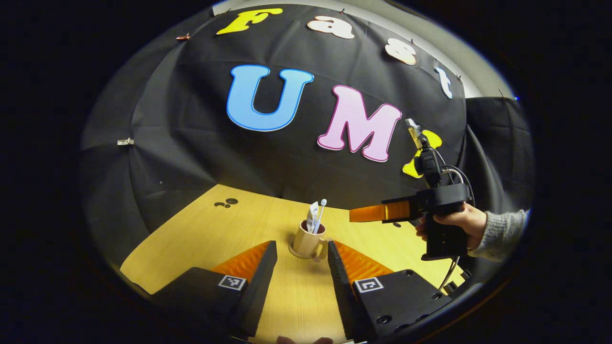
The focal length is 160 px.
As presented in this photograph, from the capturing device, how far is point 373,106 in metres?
0.553

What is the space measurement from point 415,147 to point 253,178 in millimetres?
836

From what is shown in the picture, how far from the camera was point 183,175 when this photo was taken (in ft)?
1.891

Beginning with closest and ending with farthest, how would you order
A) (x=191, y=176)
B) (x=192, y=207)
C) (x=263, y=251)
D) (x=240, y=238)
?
(x=263, y=251)
(x=240, y=238)
(x=192, y=207)
(x=191, y=176)

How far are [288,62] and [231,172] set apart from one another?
61.2cm

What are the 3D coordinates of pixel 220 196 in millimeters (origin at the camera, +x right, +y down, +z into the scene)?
(-374, 107, 599)

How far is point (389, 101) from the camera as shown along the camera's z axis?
1.791 ft

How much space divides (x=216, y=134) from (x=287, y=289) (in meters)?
0.671

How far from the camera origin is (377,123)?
582 mm

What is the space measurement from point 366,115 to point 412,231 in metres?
0.742

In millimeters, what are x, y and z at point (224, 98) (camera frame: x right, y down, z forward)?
(-332, -358, 492)

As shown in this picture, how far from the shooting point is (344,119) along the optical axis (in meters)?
0.568

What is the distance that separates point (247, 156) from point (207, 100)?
35.2 centimetres

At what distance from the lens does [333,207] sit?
0.773 meters

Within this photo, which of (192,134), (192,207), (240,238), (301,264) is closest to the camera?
(301,264)

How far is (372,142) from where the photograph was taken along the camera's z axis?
0.615 m

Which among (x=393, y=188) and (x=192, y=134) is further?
(x=393, y=188)

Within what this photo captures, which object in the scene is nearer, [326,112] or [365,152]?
[326,112]

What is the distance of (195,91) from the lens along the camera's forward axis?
45.8 cm

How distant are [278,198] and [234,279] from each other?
68.3cm

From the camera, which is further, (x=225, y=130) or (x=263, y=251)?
(x=225, y=130)

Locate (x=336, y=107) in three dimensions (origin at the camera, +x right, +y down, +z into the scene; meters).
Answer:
(0.125, -0.306, 0.548)

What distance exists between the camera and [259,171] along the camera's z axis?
0.669 metres
